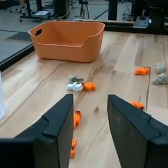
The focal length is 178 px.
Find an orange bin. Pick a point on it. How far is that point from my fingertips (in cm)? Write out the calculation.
Where the fingertips would meet: pixel (91, 102), depth: about 11.0 cm
Orange bin: pixel (66, 40), depth: about 60.0 cm
Ahead = object depth - fingertip depth = 60.0 - 11.0 = 49.0 cm
Right of the fingertips: about -3.9 cm
Down from the fingertips: about -12.3 cm
Distance = sqrt(ahead^2 + right^2 + down^2) = sqrt(49.0^2 + (-3.9)^2 + (-12.3)^2) = 50.7 cm
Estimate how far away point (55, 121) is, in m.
0.071
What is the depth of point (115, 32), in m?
0.707
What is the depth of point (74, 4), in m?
4.906
